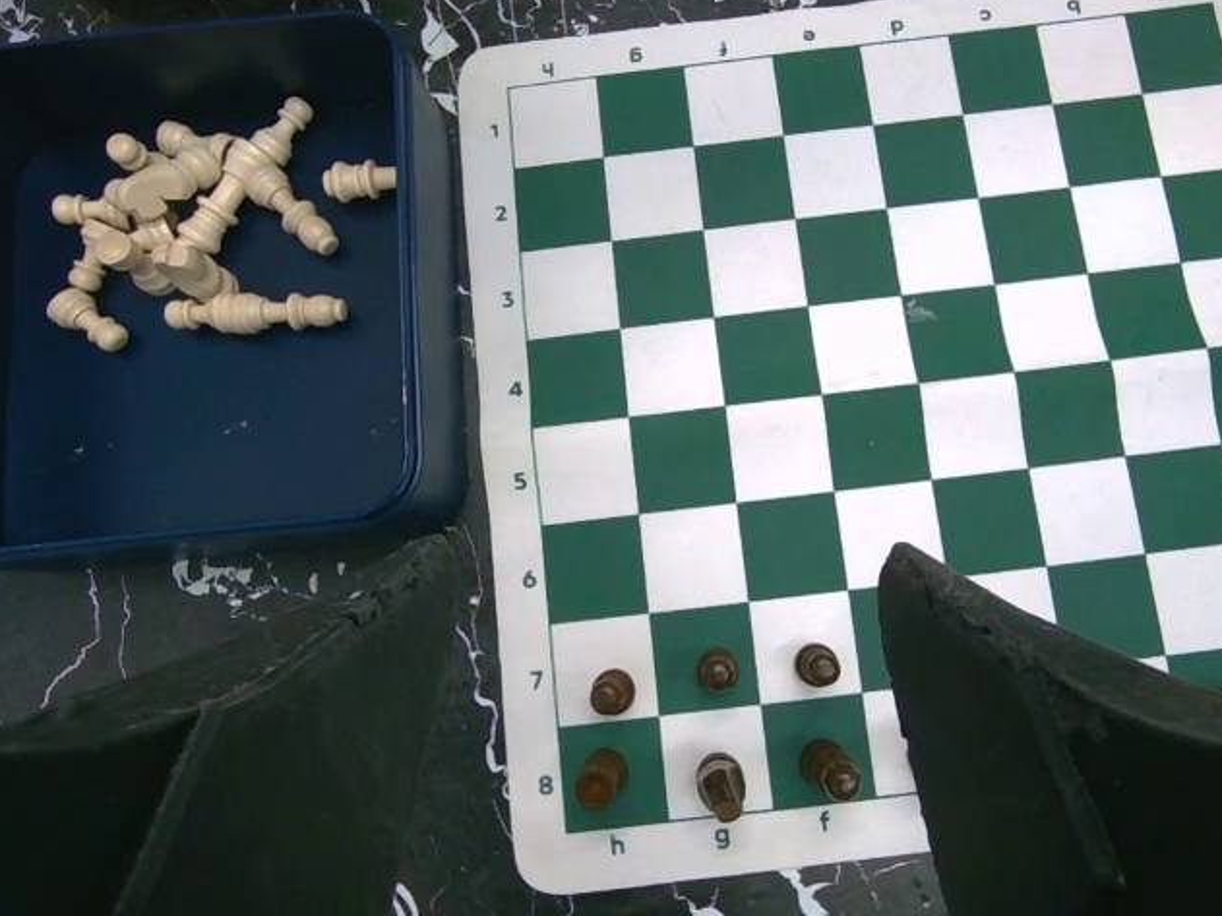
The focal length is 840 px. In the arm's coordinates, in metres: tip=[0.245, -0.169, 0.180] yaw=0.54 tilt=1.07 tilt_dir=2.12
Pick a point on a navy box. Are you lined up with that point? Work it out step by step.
Navy box: pixel (200, 442)
Going straight down, the gripper lands at: (680, 594)
Offset right in the image ≈ -0.188 m
Offset up in the image ≈ 0.058 m
Image right, in the arm's axes = (cos(yaw), sin(yaw)) = (cos(0.54), sin(0.54)) = (0.858, 0.514)
Image up, in the arm's axes = (-sin(yaw), cos(yaw)) = (-0.514, 0.858)
Move = offset right * image right + offset up * image up = -0.188 * (0.858, 0.514) + 0.058 * (-0.514, 0.858) = (-0.191, -0.047) m
Goal = tip + move = (0.245, -0.169) + (-0.191, -0.047) = (0.054, -0.216) m
Length of the move = sqrt((-0.191)^2 + (-0.047)^2) = 0.197 m
Lined up (within 0.02 m)? 0.197 >= 0.02, so no
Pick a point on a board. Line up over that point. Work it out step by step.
Board: pixel (901, 291)
Going straight down, the gripper lands at: (680, 594)
Offset right in the image ≈ 0.086 m
Offset up in the image ≈ 0.116 m
Image right, in the arm's axes = (cos(yaw), sin(yaw)) = (cos(0.54), sin(0.54)) = (0.858, 0.514)
Image up, in the arm's axes = (-sin(yaw), cos(yaw)) = (-0.514, 0.858)
Move = offset right * image right + offset up * image up = 0.086 * (0.858, 0.514) + 0.116 * (-0.514, 0.858) = (0.014, 0.144) m
Goal = tip + move = (0.245, -0.169) + (0.014, 0.144) = (0.259, -0.025) m
Length of the move = sqrt(0.014^2 + 0.144^2) = 0.145 m
Already lined up (within 0.02 m)? 0.145 >= 0.02, so no
